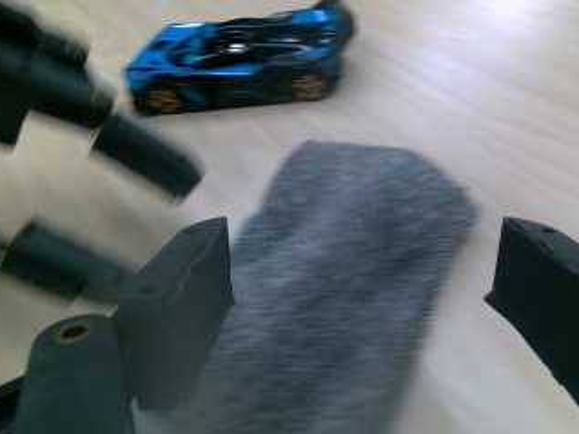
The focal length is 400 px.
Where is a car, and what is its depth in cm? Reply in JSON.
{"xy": [244, 60], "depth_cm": 23.3}
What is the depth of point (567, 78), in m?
0.247
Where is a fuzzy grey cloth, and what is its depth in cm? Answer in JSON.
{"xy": [351, 240], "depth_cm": 17.0}
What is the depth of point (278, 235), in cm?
17.5
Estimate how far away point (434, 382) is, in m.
0.147
